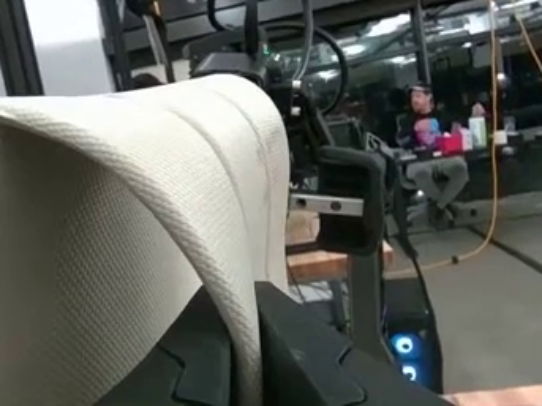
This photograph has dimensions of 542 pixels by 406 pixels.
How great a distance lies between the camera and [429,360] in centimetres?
198.3

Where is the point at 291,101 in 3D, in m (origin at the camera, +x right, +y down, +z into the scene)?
(0.013, -0.071, 0.367)

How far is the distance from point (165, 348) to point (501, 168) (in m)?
5.24

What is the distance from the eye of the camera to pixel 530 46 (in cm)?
488.3

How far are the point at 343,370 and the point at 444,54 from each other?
523.7 cm

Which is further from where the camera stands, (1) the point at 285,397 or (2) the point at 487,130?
(2) the point at 487,130

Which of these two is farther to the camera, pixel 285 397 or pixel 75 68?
pixel 75 68

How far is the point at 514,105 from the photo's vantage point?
488.1 cm

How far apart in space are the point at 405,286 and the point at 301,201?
82.82 inches

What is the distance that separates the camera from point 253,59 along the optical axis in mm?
328

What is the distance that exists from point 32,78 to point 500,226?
15.733 ft

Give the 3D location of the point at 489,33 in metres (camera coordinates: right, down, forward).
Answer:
(1.909, -1.498, 4.872)

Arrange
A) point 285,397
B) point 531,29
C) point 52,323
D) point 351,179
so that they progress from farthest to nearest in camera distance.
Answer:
point 531,29 → point 351,179 → point 52,323 → point 285,397

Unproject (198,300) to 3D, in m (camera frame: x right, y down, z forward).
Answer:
(-0.013, 0.017, 0.089)

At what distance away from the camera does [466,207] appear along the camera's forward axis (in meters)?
4.83

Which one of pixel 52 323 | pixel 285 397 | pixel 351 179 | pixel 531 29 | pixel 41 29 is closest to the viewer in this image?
pixel 285 397

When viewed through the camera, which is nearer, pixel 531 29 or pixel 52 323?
pixel 52 323

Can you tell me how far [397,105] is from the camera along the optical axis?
4.95 m

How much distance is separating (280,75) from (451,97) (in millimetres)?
4907

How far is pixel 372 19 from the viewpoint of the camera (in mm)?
4955

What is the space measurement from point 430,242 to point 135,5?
3356 millimetres

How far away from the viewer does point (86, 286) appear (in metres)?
0.12

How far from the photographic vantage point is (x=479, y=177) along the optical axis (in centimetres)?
479.3
